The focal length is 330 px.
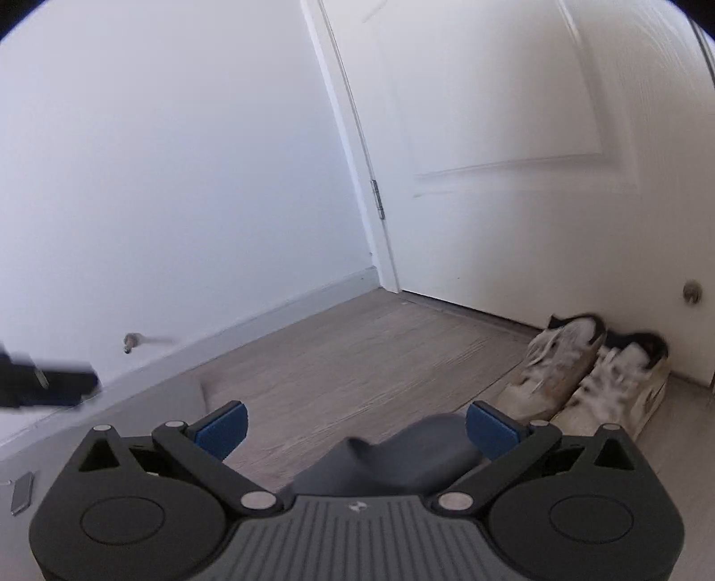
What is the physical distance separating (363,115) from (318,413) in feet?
2.204

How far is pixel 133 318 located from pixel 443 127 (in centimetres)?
81.0

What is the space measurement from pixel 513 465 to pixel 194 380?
74.9 cm

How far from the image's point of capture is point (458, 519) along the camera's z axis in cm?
4.9

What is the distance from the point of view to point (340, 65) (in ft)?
2.174

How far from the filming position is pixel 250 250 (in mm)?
785

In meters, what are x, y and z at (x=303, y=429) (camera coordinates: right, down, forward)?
(-0.086, 0.162, 0.460)

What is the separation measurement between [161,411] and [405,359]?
0.503m

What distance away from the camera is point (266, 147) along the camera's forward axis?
731mm

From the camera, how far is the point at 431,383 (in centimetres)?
49.1

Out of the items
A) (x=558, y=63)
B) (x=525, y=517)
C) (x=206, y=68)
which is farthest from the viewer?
(x=206, y=68)

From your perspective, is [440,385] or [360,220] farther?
[360,220]

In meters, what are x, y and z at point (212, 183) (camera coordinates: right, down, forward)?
(-0.361, -0.325, 0.696)

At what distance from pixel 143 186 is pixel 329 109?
0.520 meters

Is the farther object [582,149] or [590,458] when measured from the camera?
[582,149]

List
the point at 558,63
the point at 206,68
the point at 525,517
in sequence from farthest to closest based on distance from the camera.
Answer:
the point at 206,68 > the point at 558,63 > the point at 525,517

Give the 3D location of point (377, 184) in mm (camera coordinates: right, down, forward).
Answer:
(36, -331, 781)

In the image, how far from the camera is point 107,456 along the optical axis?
0.204 feet

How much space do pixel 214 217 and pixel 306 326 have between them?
13.98 inches

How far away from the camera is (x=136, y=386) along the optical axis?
27.49 inches

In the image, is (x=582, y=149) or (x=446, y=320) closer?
(x=582, y=149)

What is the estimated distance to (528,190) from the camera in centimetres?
44.5

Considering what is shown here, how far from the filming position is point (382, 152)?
2.321 ft
